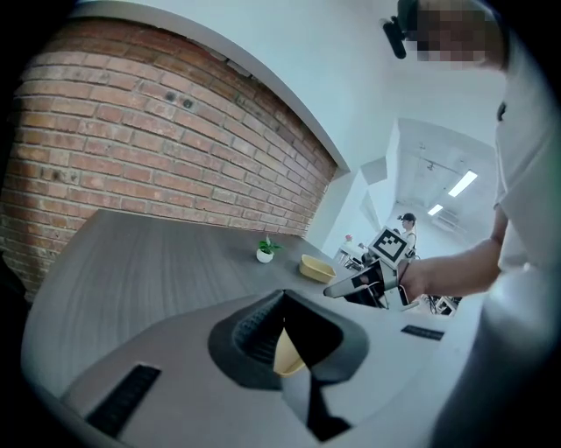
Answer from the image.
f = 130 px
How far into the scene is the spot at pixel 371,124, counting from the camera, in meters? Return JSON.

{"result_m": 0.821}

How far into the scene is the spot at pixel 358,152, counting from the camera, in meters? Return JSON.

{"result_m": 0.890}

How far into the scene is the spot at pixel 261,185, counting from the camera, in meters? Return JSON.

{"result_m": 0.671}

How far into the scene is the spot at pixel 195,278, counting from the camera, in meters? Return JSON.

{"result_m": 0.271}

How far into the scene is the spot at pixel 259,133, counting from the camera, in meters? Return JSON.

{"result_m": 0.535}

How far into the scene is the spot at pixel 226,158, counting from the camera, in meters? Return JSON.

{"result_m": 0.501}

